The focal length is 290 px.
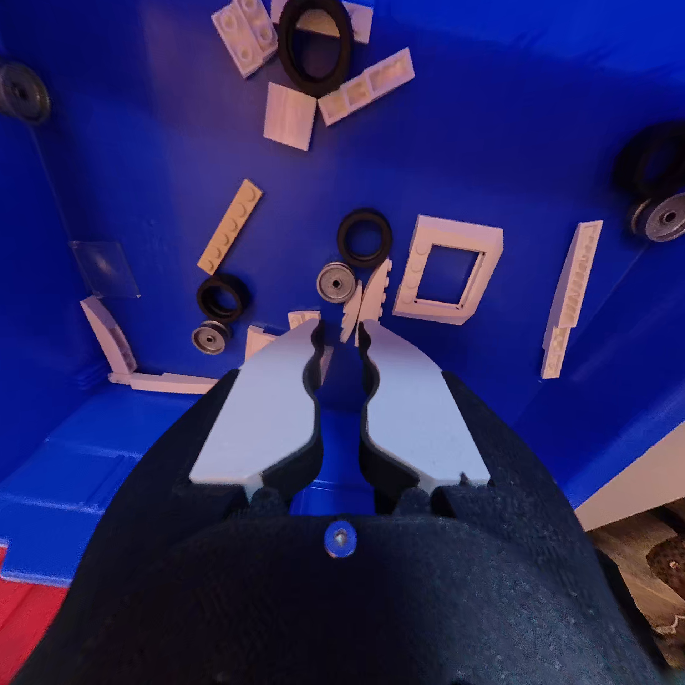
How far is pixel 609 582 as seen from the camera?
54.29 inches

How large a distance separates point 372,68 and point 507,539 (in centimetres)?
13.5

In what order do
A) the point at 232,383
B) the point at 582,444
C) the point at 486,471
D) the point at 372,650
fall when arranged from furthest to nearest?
the point at 582,444 → the point at 232,383 → the point at 486,471 → the point at 372,650

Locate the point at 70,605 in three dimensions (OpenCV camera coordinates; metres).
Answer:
(-0.043, 0.041, 0.045)

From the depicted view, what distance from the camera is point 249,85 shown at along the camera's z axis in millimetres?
104

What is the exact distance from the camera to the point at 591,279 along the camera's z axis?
135 millimetres

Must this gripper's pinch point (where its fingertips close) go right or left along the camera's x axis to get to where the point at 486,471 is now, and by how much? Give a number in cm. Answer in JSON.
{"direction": "right", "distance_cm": 3.3}

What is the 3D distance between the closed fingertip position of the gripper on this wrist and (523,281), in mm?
89

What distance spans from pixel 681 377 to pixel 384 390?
4.65 inches

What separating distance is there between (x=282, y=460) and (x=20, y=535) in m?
0.14

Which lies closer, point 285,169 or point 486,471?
point 486,471

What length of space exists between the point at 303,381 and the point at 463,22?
125 millimetres

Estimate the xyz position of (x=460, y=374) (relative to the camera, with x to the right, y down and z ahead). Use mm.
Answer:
(70, 19, 169)

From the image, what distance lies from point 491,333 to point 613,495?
200 millimetres

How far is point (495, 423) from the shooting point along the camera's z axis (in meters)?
0.08

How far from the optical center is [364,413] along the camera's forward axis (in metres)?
0.08

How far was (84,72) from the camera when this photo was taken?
4.14 inches

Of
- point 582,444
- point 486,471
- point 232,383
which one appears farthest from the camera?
point 582,444

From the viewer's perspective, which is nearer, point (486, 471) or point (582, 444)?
point (486, 471)

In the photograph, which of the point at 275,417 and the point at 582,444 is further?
the point at 582,444

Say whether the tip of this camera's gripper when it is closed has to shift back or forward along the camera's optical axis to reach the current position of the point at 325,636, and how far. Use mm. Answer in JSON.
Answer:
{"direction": "back", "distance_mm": 105}

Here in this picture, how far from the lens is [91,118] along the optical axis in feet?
0.37

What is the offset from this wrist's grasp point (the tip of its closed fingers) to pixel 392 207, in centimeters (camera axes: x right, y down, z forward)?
(2.2, -4.9, -2.1)

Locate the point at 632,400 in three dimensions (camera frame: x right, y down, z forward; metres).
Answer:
(0.125, 0.025, 0.124)

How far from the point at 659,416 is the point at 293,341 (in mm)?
150

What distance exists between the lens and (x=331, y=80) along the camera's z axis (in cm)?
9.4

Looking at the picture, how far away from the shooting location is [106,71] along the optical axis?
10.5 cm
